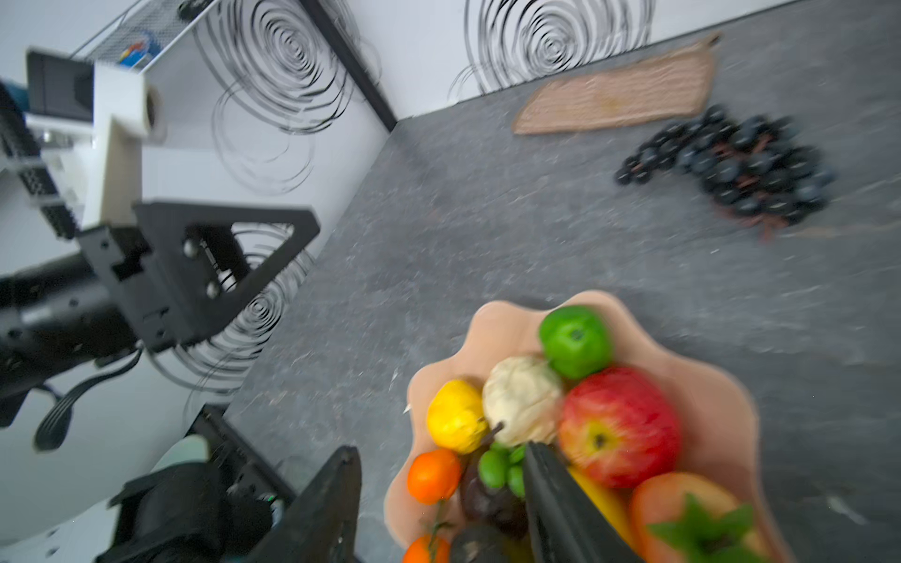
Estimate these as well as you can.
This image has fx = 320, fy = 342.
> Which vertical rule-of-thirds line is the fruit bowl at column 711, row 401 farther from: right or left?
left
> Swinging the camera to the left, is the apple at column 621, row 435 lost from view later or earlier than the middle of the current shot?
earlier
